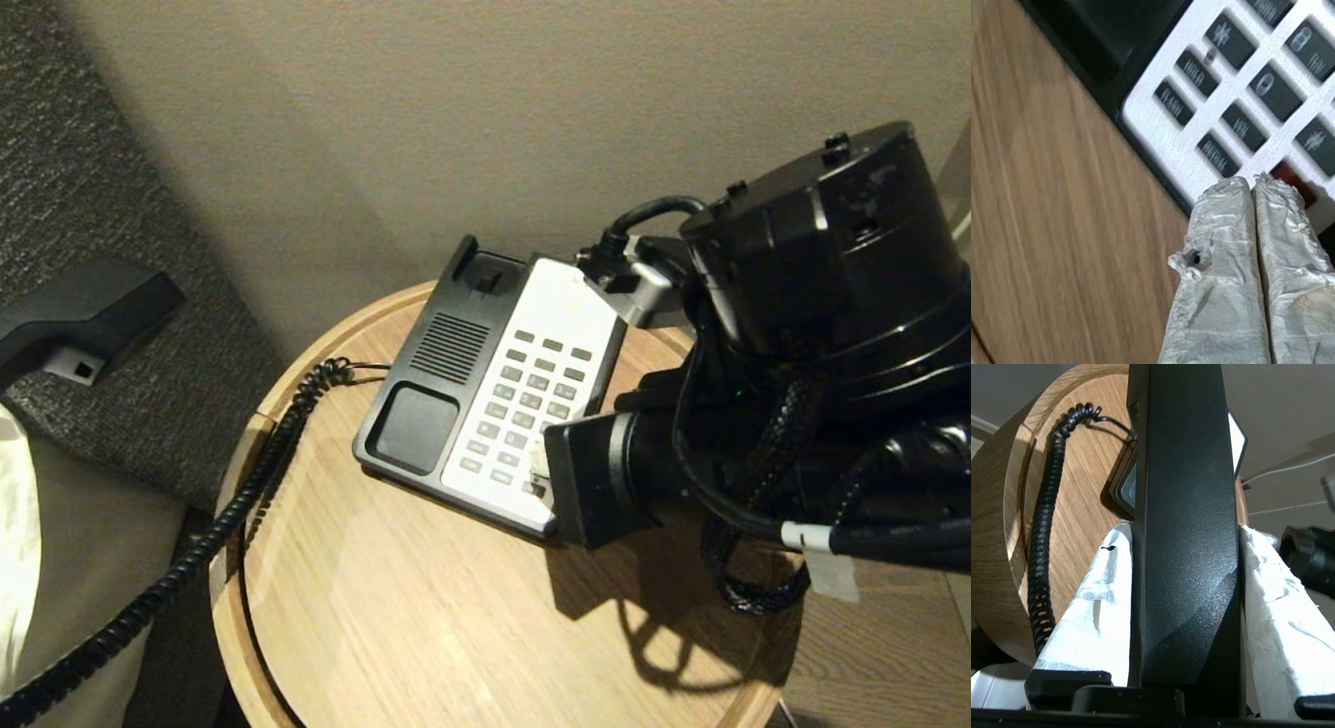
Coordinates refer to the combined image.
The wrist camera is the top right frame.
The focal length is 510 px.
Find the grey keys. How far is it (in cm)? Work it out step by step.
Pixel: (1315, 61)
Opposite edges: (1295, 31), (1332, 71)
Size in the image = sqrt((1332 - 1295)^2 + (71 - 31)^2) = 54 px
True size ≈ 1.4 cm
Depth = focal length * true size / size in the image = 510 * 1.4 / 54 = 13.2 cm
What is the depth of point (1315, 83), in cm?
12.6
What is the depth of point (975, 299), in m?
0.255
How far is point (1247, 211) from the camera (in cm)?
10.8
